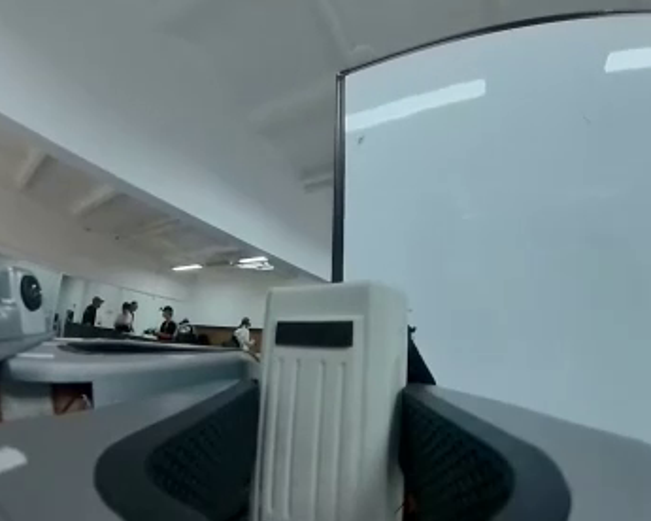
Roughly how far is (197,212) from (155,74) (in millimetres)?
1299

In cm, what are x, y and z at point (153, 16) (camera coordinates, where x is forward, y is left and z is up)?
(177.0, 150.5, 210.0)

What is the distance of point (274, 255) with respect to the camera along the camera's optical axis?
3668 millimetres

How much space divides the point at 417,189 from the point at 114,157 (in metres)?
2.233

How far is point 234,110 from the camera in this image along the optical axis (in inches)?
113.43

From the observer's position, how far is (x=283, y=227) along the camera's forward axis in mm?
3824

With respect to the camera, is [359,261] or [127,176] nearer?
[359,261]

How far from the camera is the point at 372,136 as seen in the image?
1.569 feet

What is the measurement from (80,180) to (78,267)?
2.100 metres

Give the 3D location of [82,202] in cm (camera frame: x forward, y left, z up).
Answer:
(455.5, 478.2, 107.9)

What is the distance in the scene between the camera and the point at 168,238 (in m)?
5.728

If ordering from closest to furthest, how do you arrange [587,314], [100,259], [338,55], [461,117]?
[587,314]
[461,117]
[338,55]
[100,259]

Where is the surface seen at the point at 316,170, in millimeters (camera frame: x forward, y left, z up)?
(4031, 140, 1307)

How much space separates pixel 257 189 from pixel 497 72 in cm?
317.2

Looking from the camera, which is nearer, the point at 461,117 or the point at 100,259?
the point at 461,117

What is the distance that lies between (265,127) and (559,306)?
352.9 cm

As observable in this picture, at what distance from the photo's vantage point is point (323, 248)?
4.777 metres

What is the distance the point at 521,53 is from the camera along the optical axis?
374 mm

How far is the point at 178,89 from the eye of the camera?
2.191 meters

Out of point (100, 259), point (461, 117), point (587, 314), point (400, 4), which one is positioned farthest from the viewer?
point (100, 259)

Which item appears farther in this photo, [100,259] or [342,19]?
[100,259]

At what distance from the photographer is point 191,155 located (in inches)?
96.18

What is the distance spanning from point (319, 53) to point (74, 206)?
5.592 m
